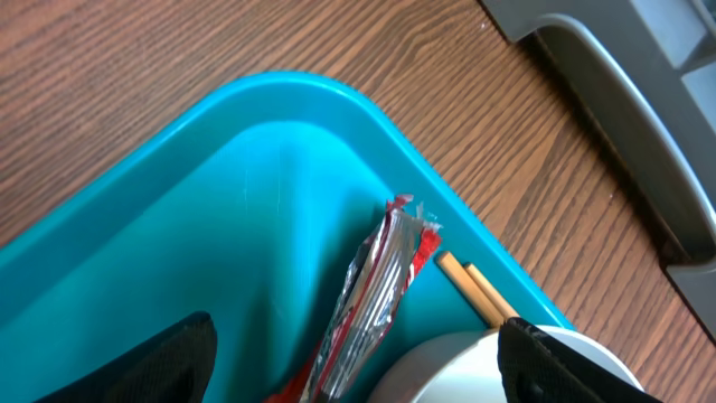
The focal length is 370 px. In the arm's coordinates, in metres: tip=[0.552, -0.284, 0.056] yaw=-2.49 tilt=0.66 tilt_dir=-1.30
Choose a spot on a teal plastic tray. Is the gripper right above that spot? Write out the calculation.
Teal plastic tray: at (219, 225)
Going straight down, the gripper lands at: (344, 322)
Offset right in the image: about -0.040 m
Offset up in the image: about 0.030 m
Image right, in the arm's axes = (cos(yaw), sin(yaw)) = (cos(-2.49), sin(-2.49)) = (-0.795, -0.606)
Image up, in the arm's axes = (-sin(yaw), cos(yaw)) = (0.606, -0.795)
Move = offset right * image right + offset up * image up = -0.040 * (-0.795, -0.606) + 0.030 * (0.606, -0.795) = (0.050, 0.000) m
Goal = tip + move = (0.552, -0.284) + (0.050, 0.000) = (0.602, -0.284) m
Length of the move = sqrt(0.050^2 + 0.000^2) = 0.050 m
Lined up (within 0.02 m)? 0.050 >= 0.02, so no
